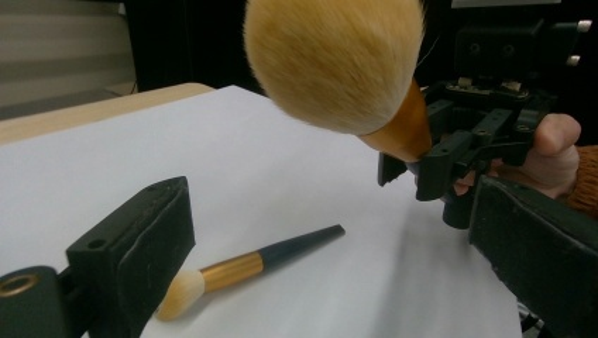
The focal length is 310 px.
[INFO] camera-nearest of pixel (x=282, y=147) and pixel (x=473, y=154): pixel (x=473, y=154)
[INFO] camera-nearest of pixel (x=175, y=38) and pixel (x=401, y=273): pixel (x=401, y=273)
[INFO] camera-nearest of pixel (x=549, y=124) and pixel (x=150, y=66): pixel (x=549, y=124)
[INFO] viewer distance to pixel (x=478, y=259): 30 centimetres
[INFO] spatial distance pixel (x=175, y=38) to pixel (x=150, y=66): 16 centimetres
